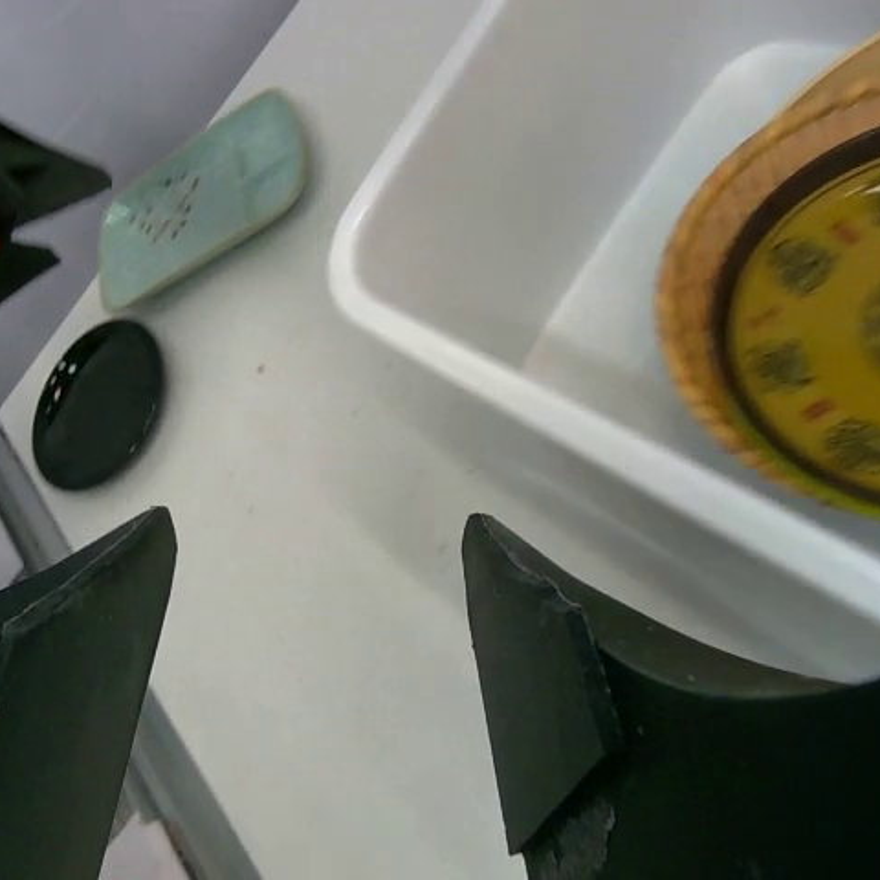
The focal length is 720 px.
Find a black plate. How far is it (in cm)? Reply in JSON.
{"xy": [99, 404], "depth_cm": 59.5}
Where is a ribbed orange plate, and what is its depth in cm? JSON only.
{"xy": [714, 220], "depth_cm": 29.5}
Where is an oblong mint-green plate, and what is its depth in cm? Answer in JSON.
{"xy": [200, 202], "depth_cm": 61.3}
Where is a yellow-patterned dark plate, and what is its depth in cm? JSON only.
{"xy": [842, 330], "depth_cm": 26.2}
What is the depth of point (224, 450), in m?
0.514
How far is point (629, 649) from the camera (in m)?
0.078
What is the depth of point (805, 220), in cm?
27.7
